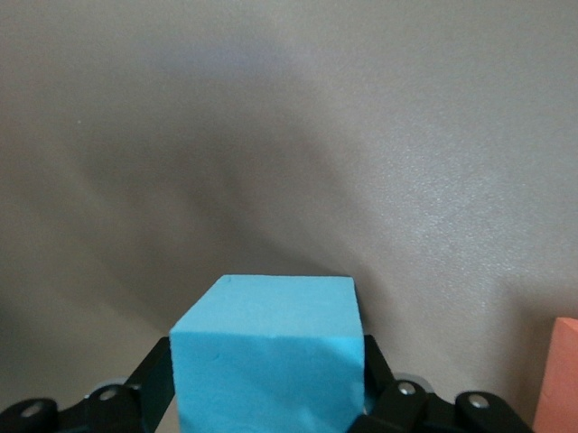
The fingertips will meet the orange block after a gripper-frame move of 12.0 centimeters to the right, 1.8 centimeters down and 2.5 centimeters back.
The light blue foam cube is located 6.7 centimeters from the end effector's fingertips.
